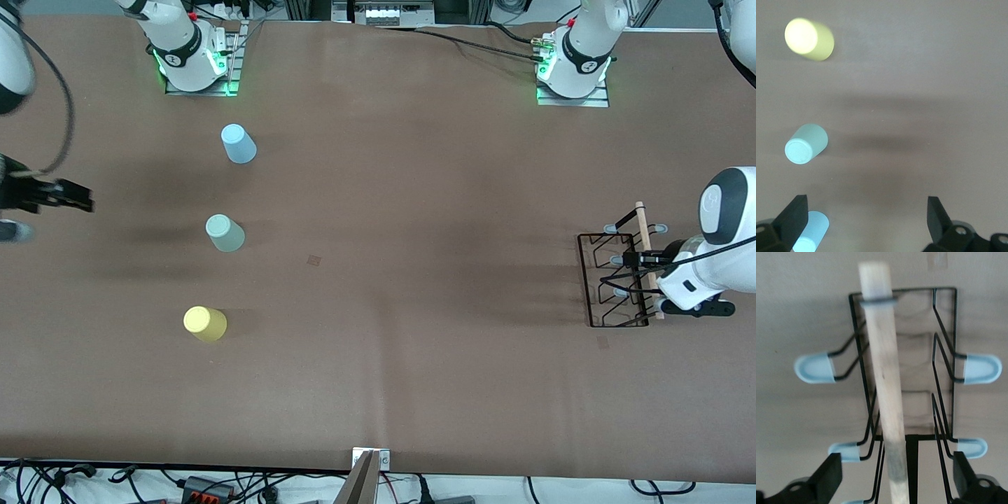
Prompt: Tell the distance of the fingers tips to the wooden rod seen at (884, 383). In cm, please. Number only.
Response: 8.1

